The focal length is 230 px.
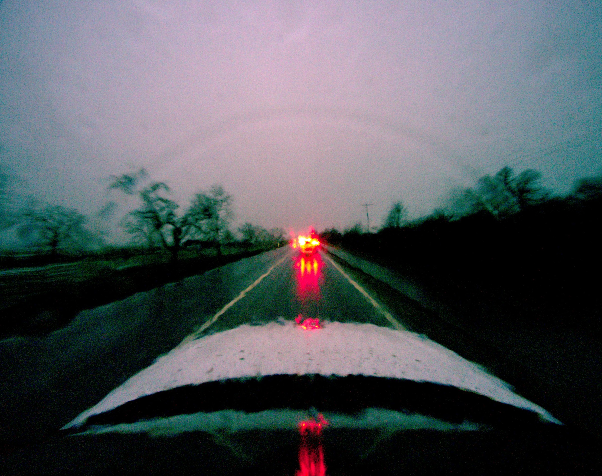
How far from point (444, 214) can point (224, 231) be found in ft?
118

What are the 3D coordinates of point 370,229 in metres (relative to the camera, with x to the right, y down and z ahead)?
(7.36, -0.79, 25.52)

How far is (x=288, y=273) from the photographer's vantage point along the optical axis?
9365mm

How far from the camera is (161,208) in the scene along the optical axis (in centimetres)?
2413

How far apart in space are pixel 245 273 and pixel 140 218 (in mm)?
19912

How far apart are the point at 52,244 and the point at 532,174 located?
303 ft

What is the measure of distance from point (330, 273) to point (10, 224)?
86.5ft

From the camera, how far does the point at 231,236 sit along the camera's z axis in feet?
126

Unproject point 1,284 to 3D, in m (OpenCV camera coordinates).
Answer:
(-21.74, 3.37, 16.13)

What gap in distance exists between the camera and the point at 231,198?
126ft

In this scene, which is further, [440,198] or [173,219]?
[173,219]

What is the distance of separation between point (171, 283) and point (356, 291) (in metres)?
6.92

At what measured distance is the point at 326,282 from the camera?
25.6 ft

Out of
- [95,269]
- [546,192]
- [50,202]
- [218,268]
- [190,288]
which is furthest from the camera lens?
[546,192]

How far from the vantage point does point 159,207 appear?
79.3ft

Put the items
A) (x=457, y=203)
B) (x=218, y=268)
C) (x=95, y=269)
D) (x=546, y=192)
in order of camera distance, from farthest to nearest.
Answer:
1. (x=546, y=192)
2. (x=95, y=269)
3. (x=218, y=268)
4. (x=457, y=203)

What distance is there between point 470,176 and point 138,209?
28069 mm

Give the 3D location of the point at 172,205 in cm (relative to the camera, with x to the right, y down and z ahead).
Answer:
(-1327, -310, 2247)

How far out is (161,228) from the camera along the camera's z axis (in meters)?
23.7

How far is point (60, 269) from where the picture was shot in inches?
962

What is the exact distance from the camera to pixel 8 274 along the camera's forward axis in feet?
71.5

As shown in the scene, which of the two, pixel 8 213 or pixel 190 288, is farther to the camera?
pixel 8 213

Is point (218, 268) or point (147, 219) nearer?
point (218, 268)
